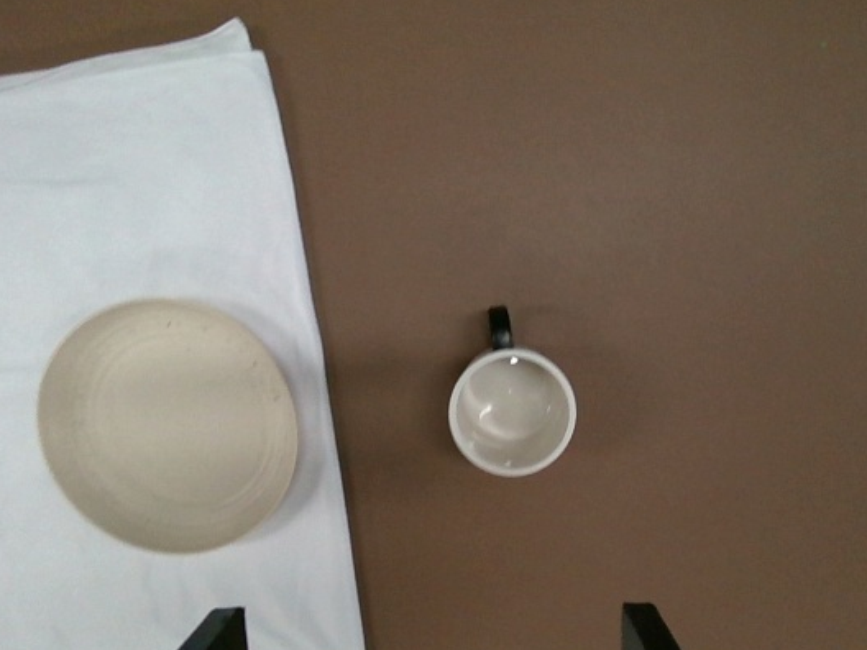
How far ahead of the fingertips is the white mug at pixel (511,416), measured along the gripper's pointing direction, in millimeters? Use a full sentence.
Looking down the gripper's axis, the fingertips are behind the white mug at pixel (511,416) by 398 millimeters.
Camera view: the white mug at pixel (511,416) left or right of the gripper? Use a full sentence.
From the hand's current position, the white mug at pixel (511,416) is to the right.
